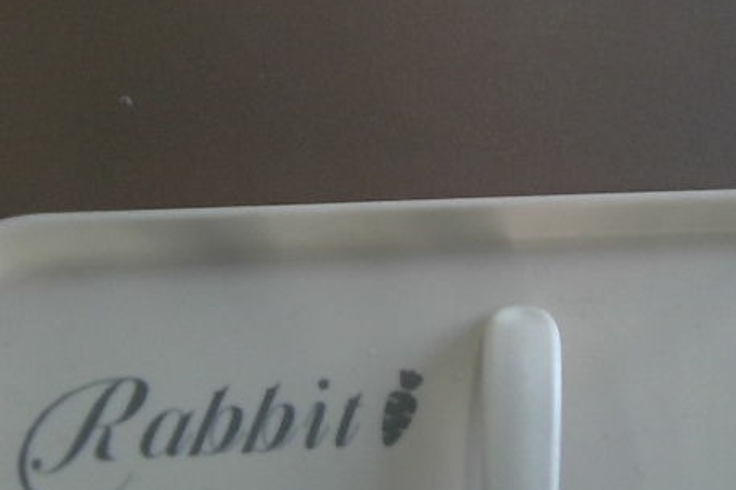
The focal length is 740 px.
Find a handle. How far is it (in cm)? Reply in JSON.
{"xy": [521, 394], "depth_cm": 17.2}
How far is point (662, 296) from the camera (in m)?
0.18
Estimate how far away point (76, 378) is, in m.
0.17
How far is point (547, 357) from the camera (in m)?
0.17
